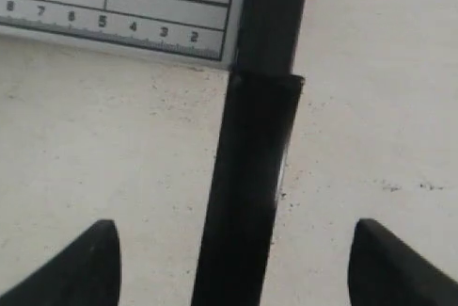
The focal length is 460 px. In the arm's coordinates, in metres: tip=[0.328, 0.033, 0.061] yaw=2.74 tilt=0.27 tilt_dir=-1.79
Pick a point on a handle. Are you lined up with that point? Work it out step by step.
Handle: pixel (244, 233)
Going straight down, the gripper lands at: (236, 250)
Error right in the picture ~ 0.002 m
Error up in the picture ~ 0.010 m
Picture right, in the arm's axes = (cos(yaw), sin(yaw)) = (cos(2.74), sin(2.74)) = (-0.920, 0.391)
Picture up, in the arm's axes = (-sin(yaw), cos(yaw)) = (-0.391, -0.920)
Move = error right * picture right + error up * picture up = 0.002 * (-0.920, 0.391) + 0.010 * (-0.391, -0.920) = (-0.006, -0.008) m
New position = tip + move = (0.328, 0.033) + (-0.006, -0.008) = (0.322, 0.025) m
Distance to move = sqrt((-0.006)**2 + (-0.008)**2) = 0.010 m
Lined up (within 0.02 m)? 0.010 < 0.02, so yes
